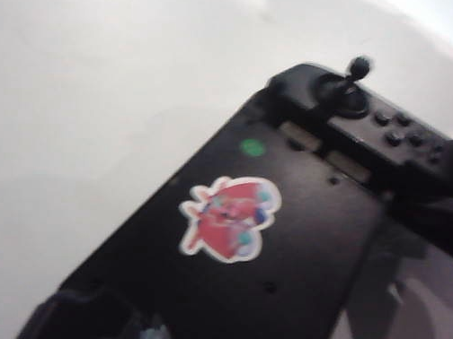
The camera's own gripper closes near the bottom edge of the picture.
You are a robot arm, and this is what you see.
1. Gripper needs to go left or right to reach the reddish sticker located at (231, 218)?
right
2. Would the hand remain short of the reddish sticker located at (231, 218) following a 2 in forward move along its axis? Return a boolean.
true
